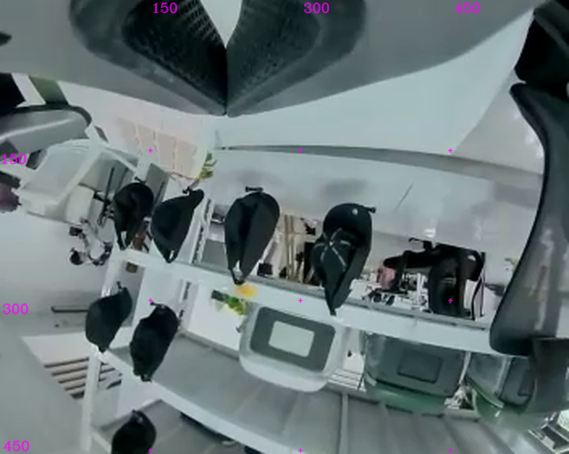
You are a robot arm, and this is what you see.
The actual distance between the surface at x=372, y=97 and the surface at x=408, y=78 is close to 7 cm.
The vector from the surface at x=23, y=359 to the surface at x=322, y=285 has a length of 345 cm.
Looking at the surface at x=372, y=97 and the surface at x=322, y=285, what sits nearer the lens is the surface at x=372, y=97.
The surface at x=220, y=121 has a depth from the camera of 49 cm.
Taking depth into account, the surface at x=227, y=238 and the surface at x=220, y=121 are 33 cm apart.
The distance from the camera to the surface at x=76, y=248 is 333 cm.
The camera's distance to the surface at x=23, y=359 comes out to 159 cm.
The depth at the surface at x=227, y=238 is 68 cm.
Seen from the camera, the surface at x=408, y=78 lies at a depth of 31 cm.
